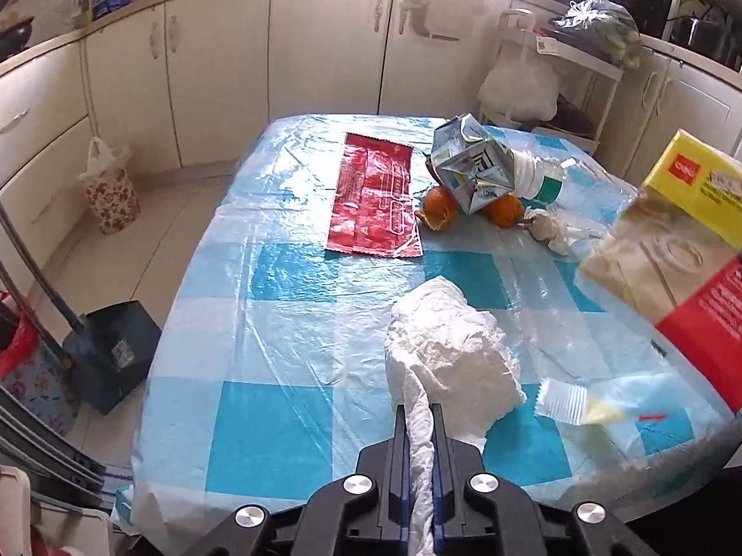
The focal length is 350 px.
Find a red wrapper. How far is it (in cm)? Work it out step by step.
Position in the image: (373, 202)
Endpoints: (335, 191), (412, 203)
Size in the image = √((412 - 335)² + (203 - 191)²) = 78 px
True size ≈ 6.3 cm
Distance = focal length × true size / size in the image = 350 × 6.3 / 78 = 28.3 cm
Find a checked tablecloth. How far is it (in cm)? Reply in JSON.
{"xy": [280, 278], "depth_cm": 20.6}
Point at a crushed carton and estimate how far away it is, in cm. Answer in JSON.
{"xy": [472, 168], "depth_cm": 22.0}
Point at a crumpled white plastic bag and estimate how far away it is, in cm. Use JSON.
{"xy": [452, 351], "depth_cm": 13.0}
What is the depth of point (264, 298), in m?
0.192
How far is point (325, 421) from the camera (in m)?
0.150
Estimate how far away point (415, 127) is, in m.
0.415
